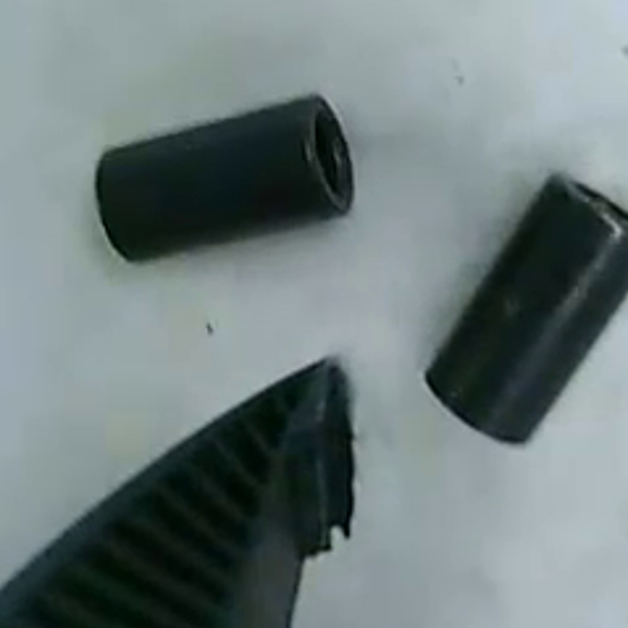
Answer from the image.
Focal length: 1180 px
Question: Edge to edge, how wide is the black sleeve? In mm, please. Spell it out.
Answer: Eighteen millimetres

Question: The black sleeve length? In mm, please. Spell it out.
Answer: Thirty-eight millimetres

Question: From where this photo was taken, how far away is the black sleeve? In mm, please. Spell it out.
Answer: One hundred sixty-seven millimetres

